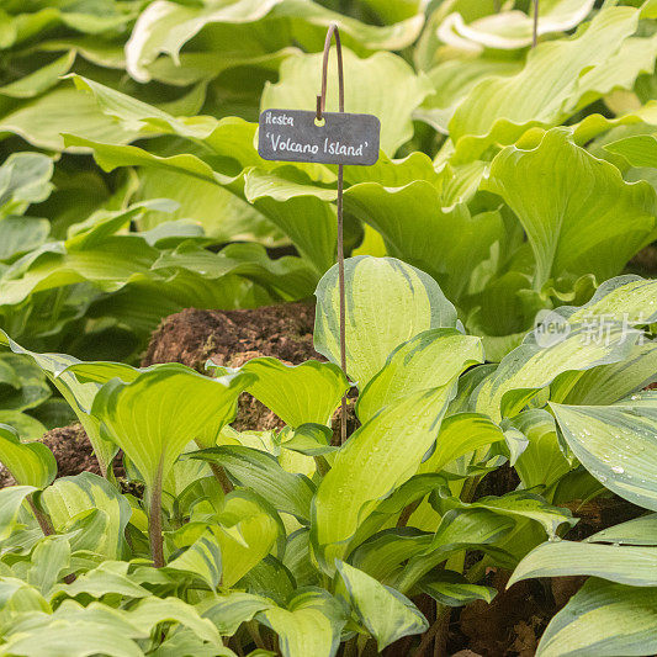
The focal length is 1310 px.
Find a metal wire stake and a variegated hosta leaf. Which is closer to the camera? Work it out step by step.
Metal wire stake: at (340, 186), depth ≈ 96.5 cm
Variegated hosta leaf: at (637, 563), depth ≈ 82.4 cm
Comparison: 82.4 < 96.5
Answer: variegated hosta leaf
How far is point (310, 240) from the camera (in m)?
1.277
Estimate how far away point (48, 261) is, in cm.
127.1
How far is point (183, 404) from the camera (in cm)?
82.0
